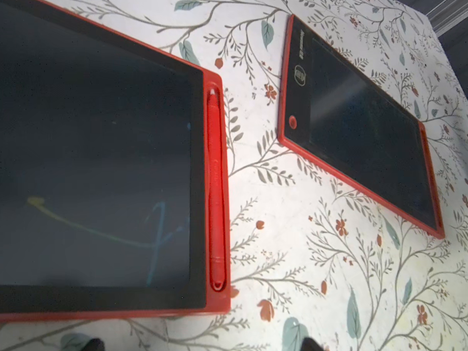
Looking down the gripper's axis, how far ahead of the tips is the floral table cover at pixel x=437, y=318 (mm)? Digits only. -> 97
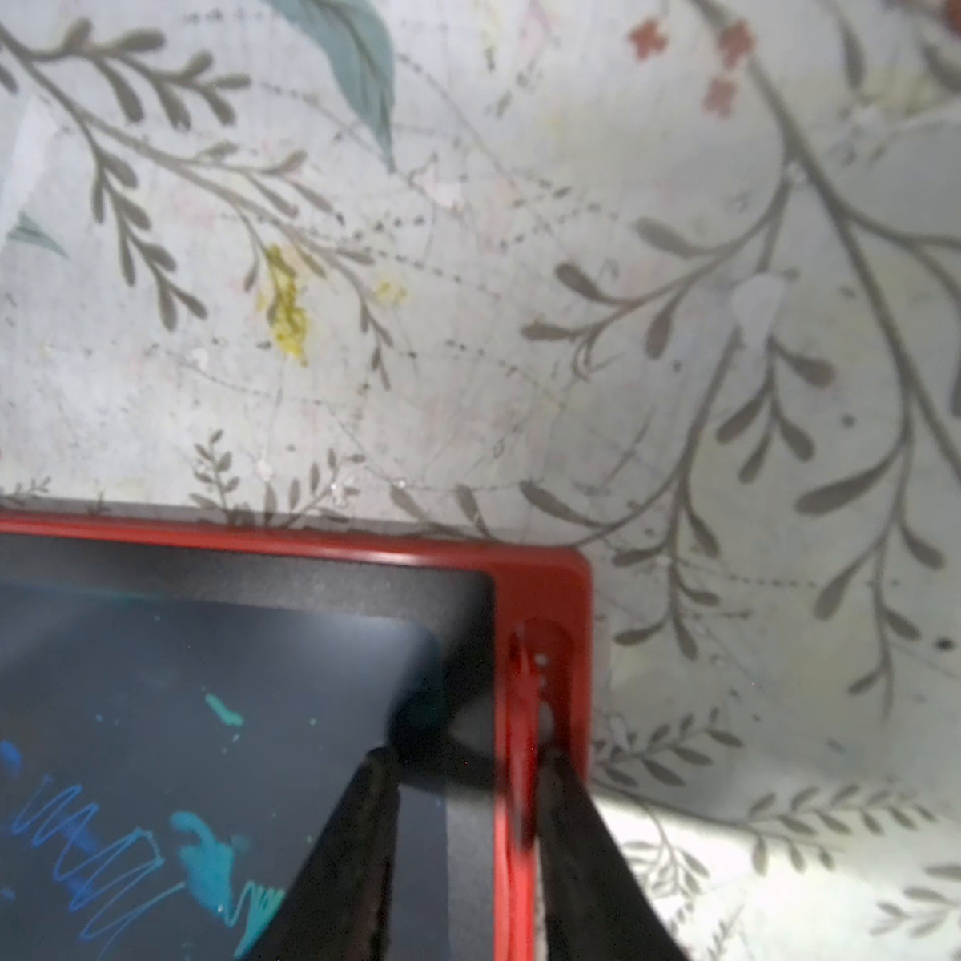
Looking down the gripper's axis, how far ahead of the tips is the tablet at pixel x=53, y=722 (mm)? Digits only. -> 15
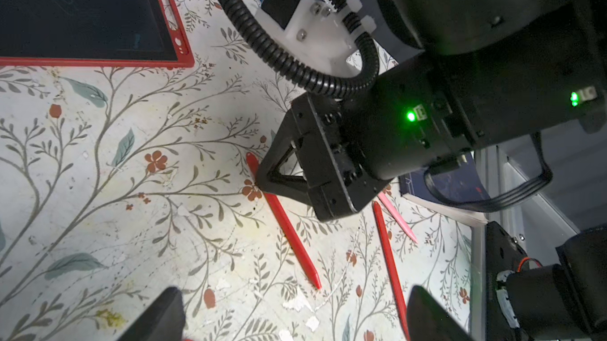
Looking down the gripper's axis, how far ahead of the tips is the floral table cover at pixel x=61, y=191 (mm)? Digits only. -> 80
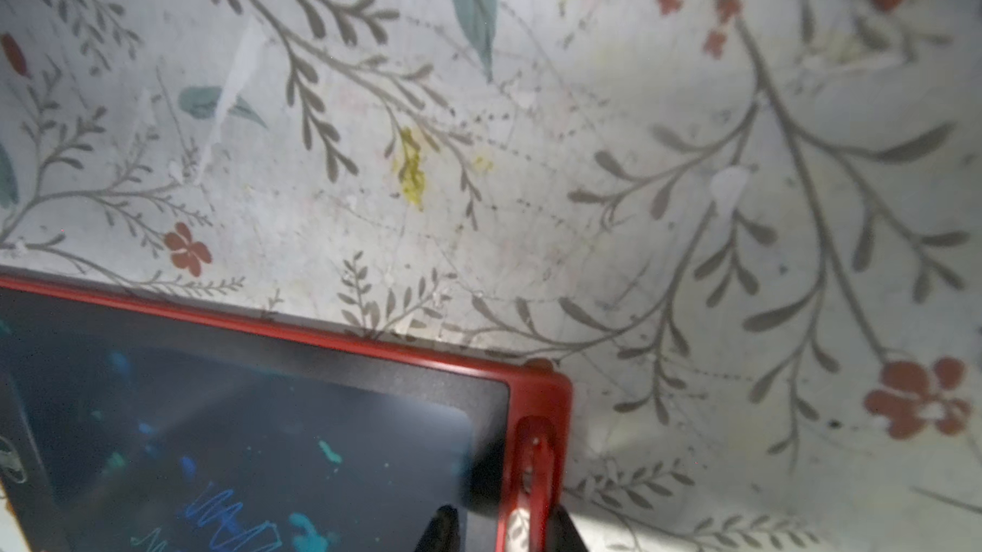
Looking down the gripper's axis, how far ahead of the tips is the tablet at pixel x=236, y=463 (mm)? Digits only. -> 21
